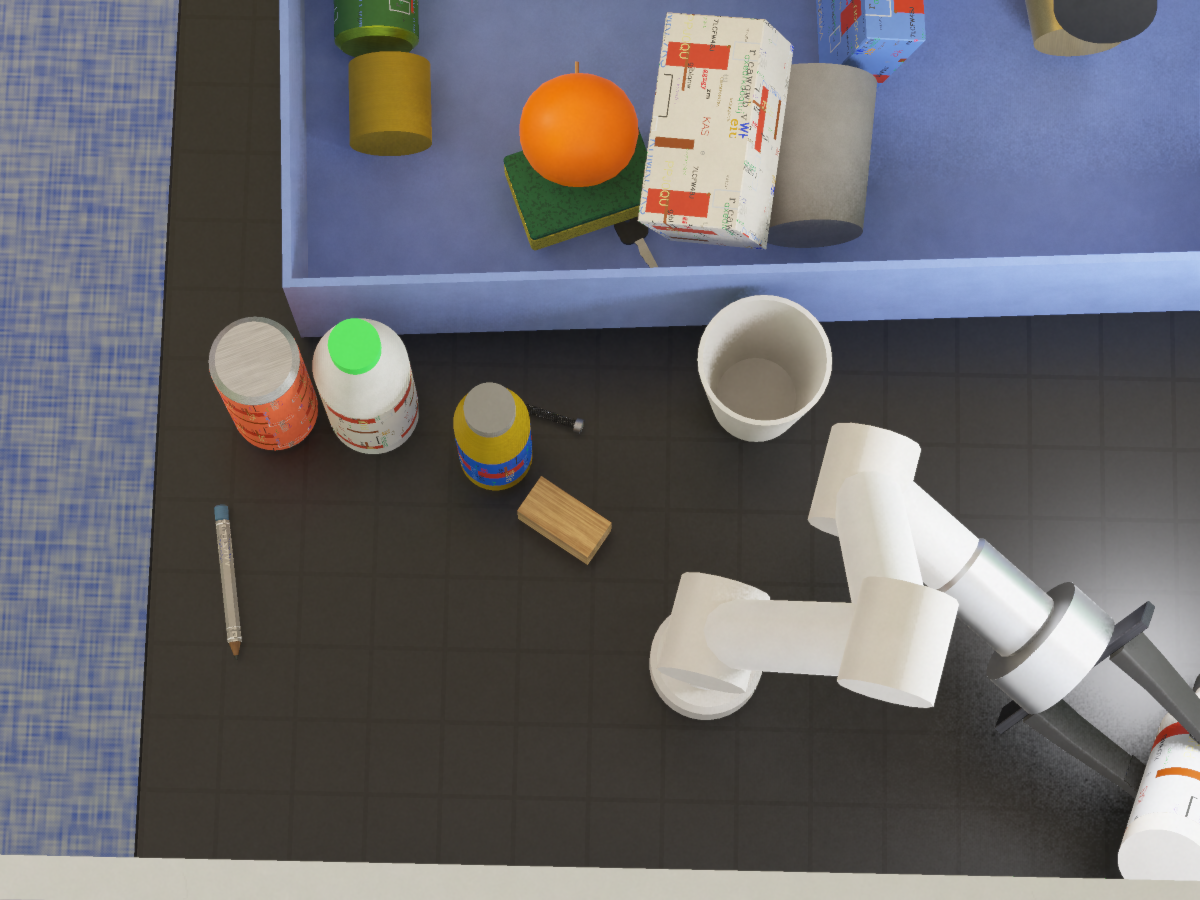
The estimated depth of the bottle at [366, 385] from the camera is 6 feet.
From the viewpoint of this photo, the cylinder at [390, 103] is 6 feet away.
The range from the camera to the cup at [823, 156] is 6 feet.
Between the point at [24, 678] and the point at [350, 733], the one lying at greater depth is the point at [24, 678].
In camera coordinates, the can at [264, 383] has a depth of 6 feet.
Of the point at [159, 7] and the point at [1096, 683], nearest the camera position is the point at [1096, 683].
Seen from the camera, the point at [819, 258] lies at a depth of 6 feet.
